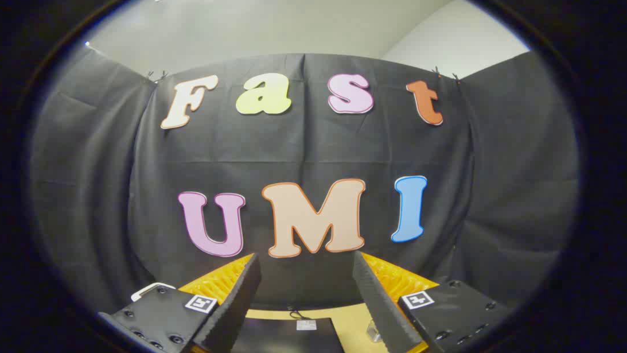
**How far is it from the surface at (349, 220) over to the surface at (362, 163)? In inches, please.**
roughly 9 in

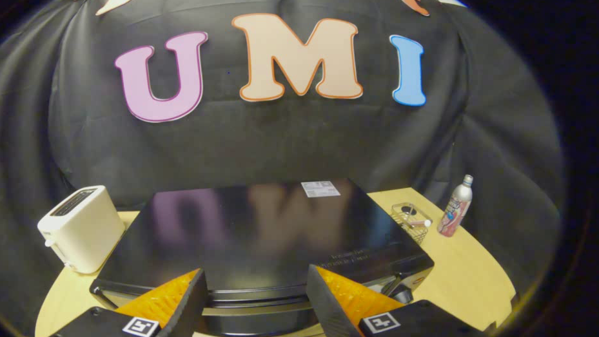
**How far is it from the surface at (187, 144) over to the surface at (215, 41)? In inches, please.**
roughly 13 in

